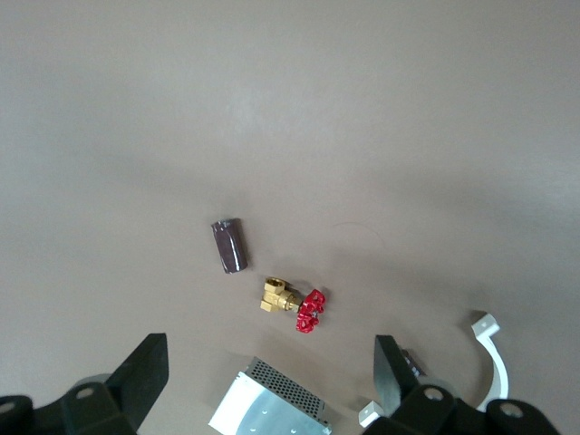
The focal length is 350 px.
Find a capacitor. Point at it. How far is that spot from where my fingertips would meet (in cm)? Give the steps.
Where the fingertips would meet: pixel (270, 354), depth ≈ 16.4 cm
Capacitor: pixel (229, 245), depth ≈ 40.8 cm
Ahead = object depth - fingertip depth = 40.8 - 16.4 = 24.4 cm
Right of the fingertips ≈ -6.3 cm
Down from the fingertips ≈ -3.5 cm
Straight-line distance = √(ahead² + right² + down²) = √(24.4² + (-6.3)² + (-3.5)²) = 25.4 cm
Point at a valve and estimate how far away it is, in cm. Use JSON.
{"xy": [294, 305], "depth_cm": 40.4}
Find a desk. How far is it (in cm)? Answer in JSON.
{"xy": [290, 109], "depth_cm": 38.6}
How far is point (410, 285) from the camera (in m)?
0.396
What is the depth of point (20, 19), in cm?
43.7
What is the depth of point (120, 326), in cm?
49.7
